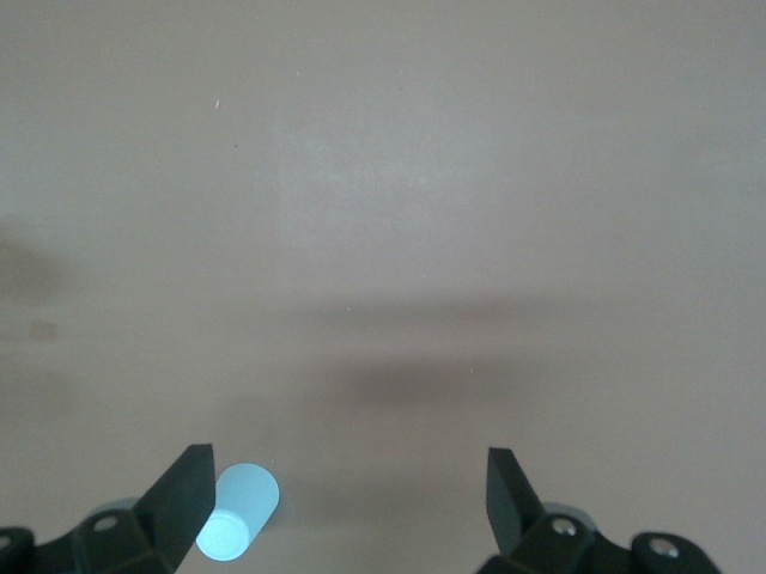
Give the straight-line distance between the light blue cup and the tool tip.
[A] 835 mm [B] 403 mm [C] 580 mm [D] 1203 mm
B
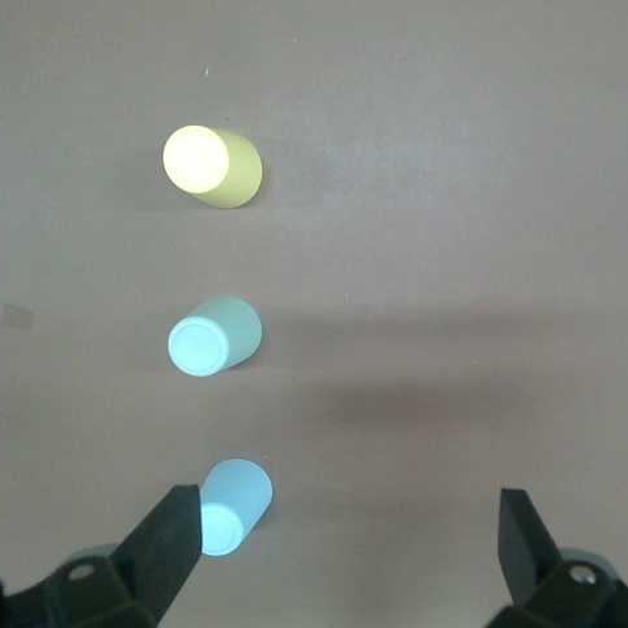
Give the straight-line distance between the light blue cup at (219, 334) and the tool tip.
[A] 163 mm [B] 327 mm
B
